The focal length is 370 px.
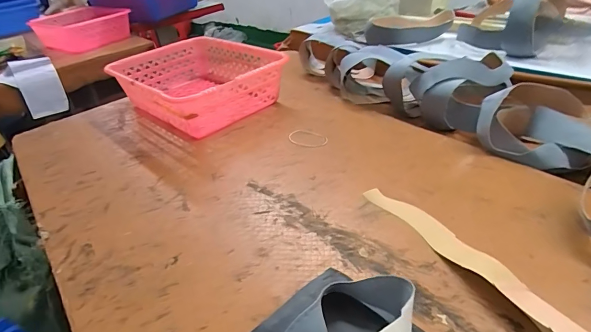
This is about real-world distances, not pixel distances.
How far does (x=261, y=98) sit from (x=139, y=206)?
0.388 meters

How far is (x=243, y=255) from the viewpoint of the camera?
0.527m

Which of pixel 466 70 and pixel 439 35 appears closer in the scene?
pixel 466 70

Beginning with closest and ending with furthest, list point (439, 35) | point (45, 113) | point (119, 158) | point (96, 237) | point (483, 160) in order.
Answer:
point (96, 237), point (483, 160), point (119, 158), point (439, 35), point (45, 113)

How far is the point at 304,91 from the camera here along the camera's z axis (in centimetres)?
101.4

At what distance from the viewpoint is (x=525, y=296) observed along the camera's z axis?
0.421 meters

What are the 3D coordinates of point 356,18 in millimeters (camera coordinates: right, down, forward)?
(181, -438, 1096)

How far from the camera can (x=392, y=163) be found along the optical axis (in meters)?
0.666

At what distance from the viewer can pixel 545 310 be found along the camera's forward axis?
15.99 inches

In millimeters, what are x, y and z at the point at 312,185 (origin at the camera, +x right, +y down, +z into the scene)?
(29, 33, 642)

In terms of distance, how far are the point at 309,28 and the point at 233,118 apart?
576 mm

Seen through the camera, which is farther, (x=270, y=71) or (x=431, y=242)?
(x=270, y=71)

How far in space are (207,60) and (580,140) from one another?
0.920 m

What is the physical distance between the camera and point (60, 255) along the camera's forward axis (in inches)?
22.02

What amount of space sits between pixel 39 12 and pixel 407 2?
6.181 feet

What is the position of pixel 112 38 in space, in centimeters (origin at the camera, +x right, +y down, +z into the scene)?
(-77.6, -54.0, 154.2)

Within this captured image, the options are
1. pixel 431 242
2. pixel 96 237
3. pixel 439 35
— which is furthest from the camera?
pixel 439 35

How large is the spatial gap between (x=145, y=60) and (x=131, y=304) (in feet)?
2.441

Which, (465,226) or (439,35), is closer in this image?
(465,226)

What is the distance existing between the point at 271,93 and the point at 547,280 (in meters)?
0.651

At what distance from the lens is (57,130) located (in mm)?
920

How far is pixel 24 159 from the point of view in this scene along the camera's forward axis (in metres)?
0.803

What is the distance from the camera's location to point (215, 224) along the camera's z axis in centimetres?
58.5
